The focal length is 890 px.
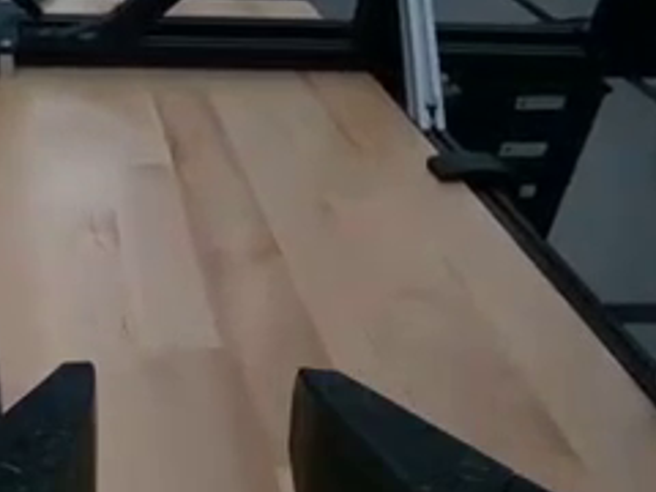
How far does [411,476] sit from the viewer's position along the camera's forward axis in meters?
0.08

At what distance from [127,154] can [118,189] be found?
0.05 metres

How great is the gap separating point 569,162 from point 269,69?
29.8cm

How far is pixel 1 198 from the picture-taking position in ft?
1.65

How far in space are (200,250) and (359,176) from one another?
149mm

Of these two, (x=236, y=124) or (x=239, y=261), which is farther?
(x=236, y=124)

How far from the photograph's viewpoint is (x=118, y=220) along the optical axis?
1.660 feet

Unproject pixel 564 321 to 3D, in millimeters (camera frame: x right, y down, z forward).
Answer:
(119, 40, 502)

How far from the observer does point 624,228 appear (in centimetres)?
240.3

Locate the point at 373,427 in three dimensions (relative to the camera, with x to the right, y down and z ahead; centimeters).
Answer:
(0.4, 1.8, 8.8)

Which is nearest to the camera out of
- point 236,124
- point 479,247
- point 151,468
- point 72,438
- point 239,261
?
point 72,438

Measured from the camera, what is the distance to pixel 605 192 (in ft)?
8.38

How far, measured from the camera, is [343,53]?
2.477 feet

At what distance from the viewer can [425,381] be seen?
437 millimetres

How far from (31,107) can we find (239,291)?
24.7 centimetres

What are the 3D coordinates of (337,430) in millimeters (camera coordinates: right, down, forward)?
(1, 18, 89)

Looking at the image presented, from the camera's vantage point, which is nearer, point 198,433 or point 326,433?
point 326,433

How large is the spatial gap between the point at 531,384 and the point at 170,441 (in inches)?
7.08

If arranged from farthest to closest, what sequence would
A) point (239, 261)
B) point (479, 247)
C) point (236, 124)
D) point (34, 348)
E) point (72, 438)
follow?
point (236, 124)
point (479, 247)
point (239, 261)
point (34, 348)
point (72, 438)

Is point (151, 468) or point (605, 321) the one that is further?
point (605, 321)

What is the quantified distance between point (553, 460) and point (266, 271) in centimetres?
17.1

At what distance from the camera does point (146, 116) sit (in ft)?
2.07

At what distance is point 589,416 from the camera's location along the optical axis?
43.9 cm
